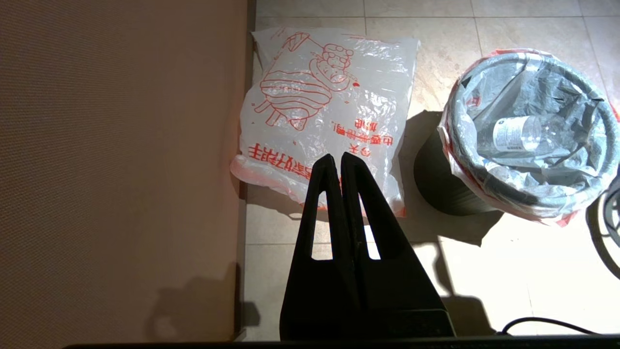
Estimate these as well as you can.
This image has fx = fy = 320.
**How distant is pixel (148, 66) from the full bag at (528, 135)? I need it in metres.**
0.606 m

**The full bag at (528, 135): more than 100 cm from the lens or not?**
No

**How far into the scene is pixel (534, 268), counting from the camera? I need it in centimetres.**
71.4 cm

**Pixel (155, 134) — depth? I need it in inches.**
12.3 in

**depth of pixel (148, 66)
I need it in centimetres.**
29.7 cm

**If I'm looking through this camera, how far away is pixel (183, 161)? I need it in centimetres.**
38.3 cm

